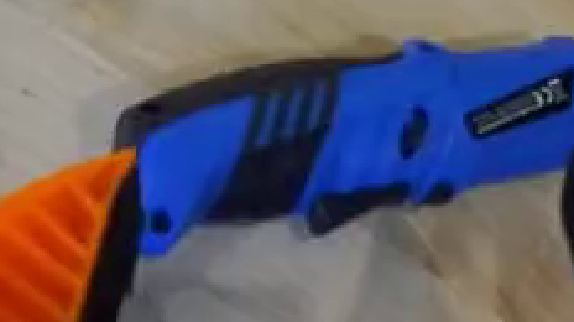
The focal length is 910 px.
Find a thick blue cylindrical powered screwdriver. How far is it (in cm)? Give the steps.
Location: (315, 139)
Edges: (384, 57), (408, 202)
Span in pixels = √((408 - 384)² + (202 - 57)²) = 147 px
Actual span ≈ 4.6 cm
Depth = focal length × actual span / span in pixels = 910 × 4.6 / 147 = 28.5 cm
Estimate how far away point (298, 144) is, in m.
0.261
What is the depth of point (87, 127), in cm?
27.5
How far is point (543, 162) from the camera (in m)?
0.310
